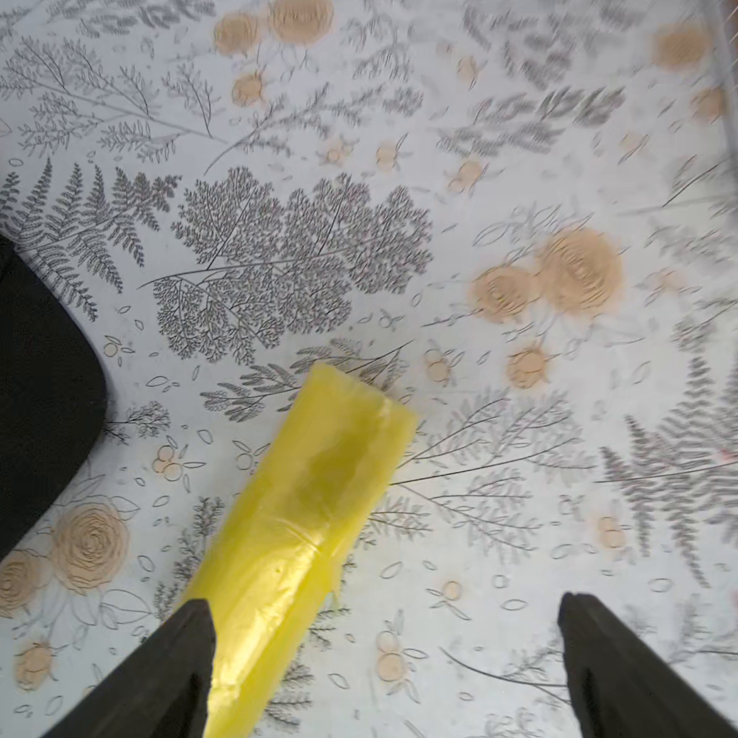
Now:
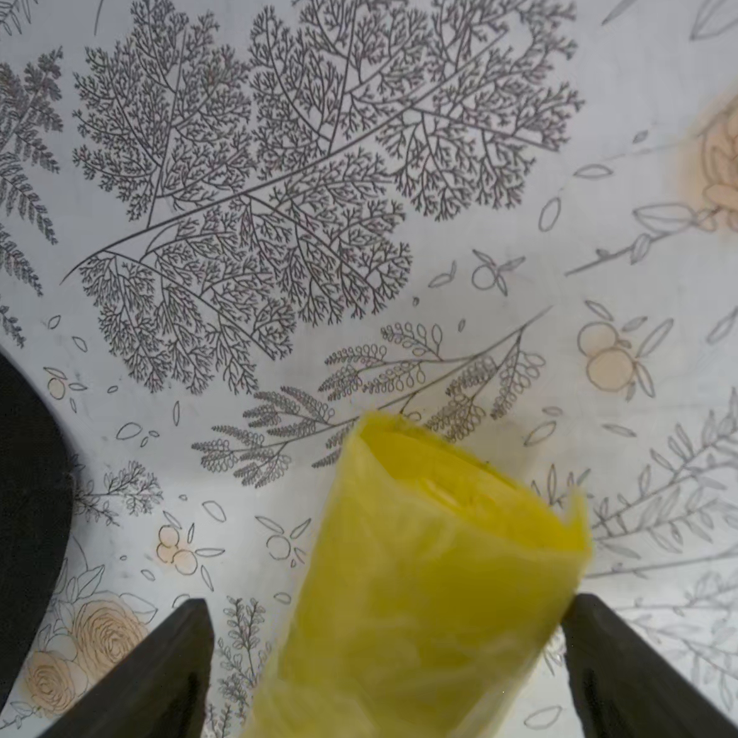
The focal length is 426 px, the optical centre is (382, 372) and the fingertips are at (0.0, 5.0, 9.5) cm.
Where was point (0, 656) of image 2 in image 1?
[7, 517]
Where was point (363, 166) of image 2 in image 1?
[334, 263]
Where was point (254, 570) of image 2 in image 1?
[223, 477]
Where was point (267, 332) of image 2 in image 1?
[266, 333]
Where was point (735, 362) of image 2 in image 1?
[488, 373]
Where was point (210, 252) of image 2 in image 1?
[242, 288]
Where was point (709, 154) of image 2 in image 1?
[479, 288]
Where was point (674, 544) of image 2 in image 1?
[462, 460]
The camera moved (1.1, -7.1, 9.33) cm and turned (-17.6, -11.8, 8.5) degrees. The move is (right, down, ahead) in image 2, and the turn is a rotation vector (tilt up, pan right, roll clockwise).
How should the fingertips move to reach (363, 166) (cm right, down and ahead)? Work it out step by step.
Match in image 1: (334, 263)
Lens distortion: small
With the camera's turn undone = (334, 263) rotated by (17.6, 11.8, -8.5) degrees = (394, 111)
Parallax in y = 111 - 166 = -55 px
Pixels from centre = 111 - 372 = -261 px
Depth = (focal length * move down - pixels from centre * move ahead) / parallax = (426 * (-7.1) - (-261) * 9.33) / (-55) = (-3024.6 - (-2435.13)) / (-55) = -589.47 / (-55) = 10.7 cm
Right of the camera ≈ -0.5 cm
Down from the camera ≈ -4.9 cm
Offset = (right, down, depth) - fingertips = (-0.5, -4.9, 10.7) - (0.0, 5.0, 9.5) = (-0.5, -9.9, 1.2) cm
Between the fingers? no
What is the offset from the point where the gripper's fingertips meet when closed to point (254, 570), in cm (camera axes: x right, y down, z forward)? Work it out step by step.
Match in image 1: (223, 477)
Lens distortion: small
With the camera's turn undone = (223, 477) rotated by (17.6, 11.8, -8.5) degrees = (327, 356)
Parallax in y = 356 - 570 = -214 px
Pixels from centre = 356 - 372 = -16 px
Depth = (focal length * move down - pixels from centre * move ahead) / parallax = (426 * (-7.1) - (-16) * 9.33) / (-214) = (-3024.6 - (-149.28)) / (-214) = -2875.32 / (-214) = 13.4 cm
Right of the camera ≈ -4.0 cm
Down from the camera ≈ 5.8 cm
Offset = (right, down, depth) - fingertips = (-4.0, 5.8, 13.4) - (0.0, 5.0, 9.5) = (-4.0, 0.8, 3.9) cm
Between the fingers? no
